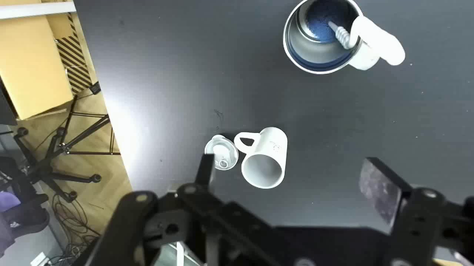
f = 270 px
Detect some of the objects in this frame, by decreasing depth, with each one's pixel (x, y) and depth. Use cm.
black office chair: [46, 173]; 219.5 cm
black office chair: [28, 217]; 196.7 cm
cardboard box: [33, 74]; 109.4 cm
white mug: [263, 166]; 58.0 cm

